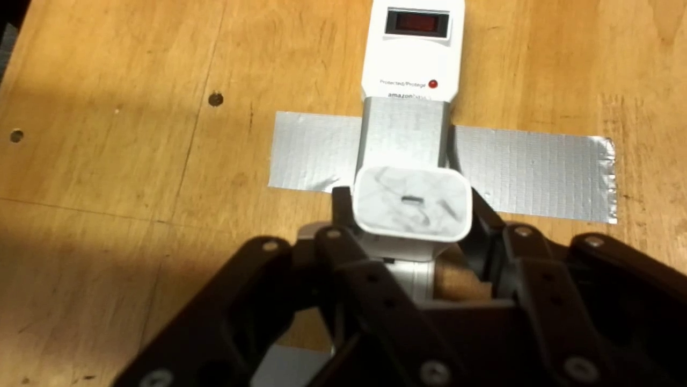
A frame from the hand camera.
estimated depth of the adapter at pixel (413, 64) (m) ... 0.204
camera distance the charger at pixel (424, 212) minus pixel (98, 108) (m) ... -0.111
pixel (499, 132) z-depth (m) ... 0.220
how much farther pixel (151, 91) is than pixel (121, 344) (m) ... 0.034
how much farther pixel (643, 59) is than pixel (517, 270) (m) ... 0.118
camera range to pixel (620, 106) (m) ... 0.217
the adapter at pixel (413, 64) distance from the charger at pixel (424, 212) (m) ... 0.099
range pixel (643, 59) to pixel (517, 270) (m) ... 0.195
